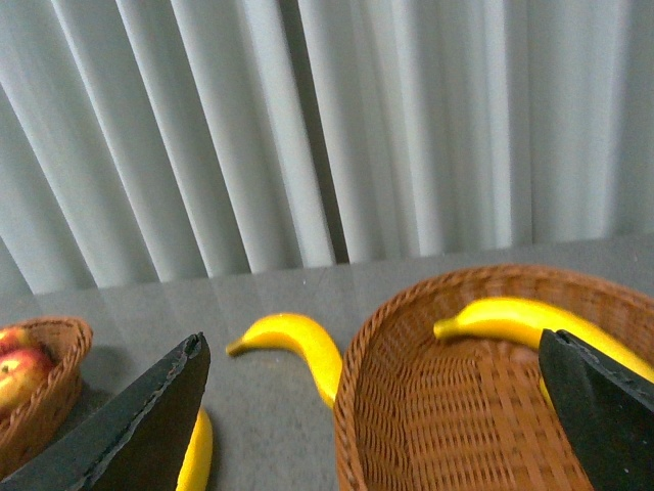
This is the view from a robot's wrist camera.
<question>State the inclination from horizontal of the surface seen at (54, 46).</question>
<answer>87 degrees</answer>
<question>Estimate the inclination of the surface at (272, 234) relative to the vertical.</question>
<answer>1 degree</answer>
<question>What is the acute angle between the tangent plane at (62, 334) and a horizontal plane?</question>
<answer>60 degrees</answer>
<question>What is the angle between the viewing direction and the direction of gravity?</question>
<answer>69 degrees</answer>
